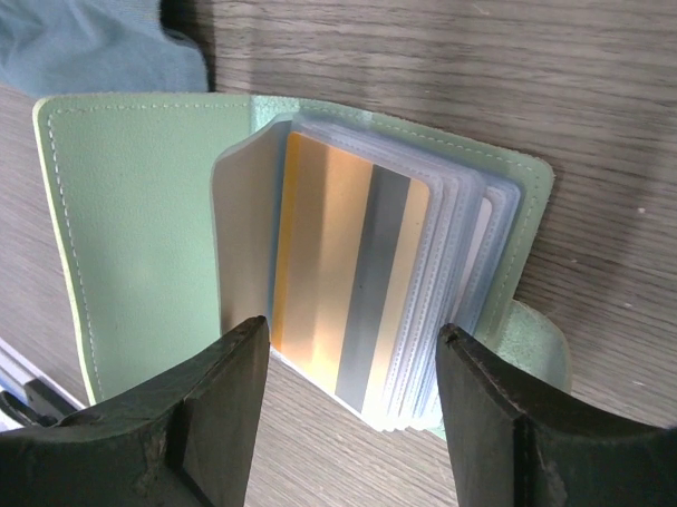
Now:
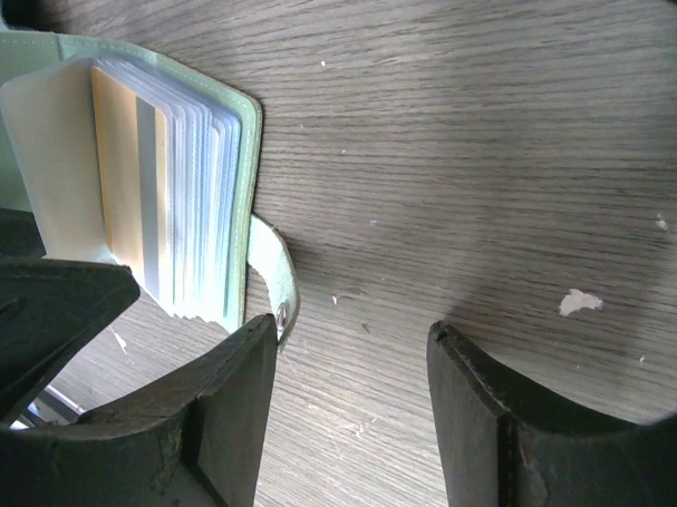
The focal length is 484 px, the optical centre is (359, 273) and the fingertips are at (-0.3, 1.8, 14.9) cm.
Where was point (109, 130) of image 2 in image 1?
[308, 207]
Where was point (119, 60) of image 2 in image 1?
[323, 122]
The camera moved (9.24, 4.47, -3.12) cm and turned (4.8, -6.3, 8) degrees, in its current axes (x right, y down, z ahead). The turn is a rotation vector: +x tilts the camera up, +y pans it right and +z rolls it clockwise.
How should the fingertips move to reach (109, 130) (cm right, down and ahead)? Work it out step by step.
Match in image 1: (308, 207)
Lens distortion: small
Corrected for the turn = (308, 207) rotated by (-4.8, 6.3, -8) degrees = (356, 252)
Shift in x = 356 - 109 = 247 px
Pixels from centre = 356 - 359 = -3 px
Depth = (focal length · move right - pixels from centre · move ahead) / shift = (484 · 9.24 - (-3) · (-3.12)) / 247 = (4472.16 - 9.36) / 247 = 4462.8 / 247 = 18.1 cm
Right of the camera ≈ -9.5 cm
Down from the camera ≈ -5.4 cm
From the fingertips = (right, down, depth) - fingertips = (-9.5, -5.4, 18.1) - (-0.3, 1.8, 14.9) = (-9.2, -7.2, 3.2) cm
Between the fingers? no
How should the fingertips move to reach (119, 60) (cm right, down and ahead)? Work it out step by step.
Match in image 1: (323, 122)
Lens distortion: small
Corrected for the turn = (323, 122) rotated by (-4.8, 6.3, -8) degrees = (359, 169)
Shift in x = 359 - 119 = 240 px
Pixels from centre = 359 - 359 = 0 px
Depth = (focal length · move right - pixels from centre · move ahead) / shift = (484 · 9.24 - 0 · (-3.12)) / 240 = (4472.16 - 0) / 240 = 4472.16 / 240 = 18.6 cm
Right of the camera = (x - centre x) · depth / focal length = (119 - 359) · 18.6 / 484 = -9.2 cm
Down from the camera = (y - centre y) · depth / focal length = (60 - 273) · 18.6 / 484 = -8.2 cm
From the fingertips = (right, down, depth) - fingertips = (-9.2, -8.2, 18.6) - (-0.3, 1.8, 14.9) = (-8.9, -10.0, 3.7) cm
Between the fingers? no
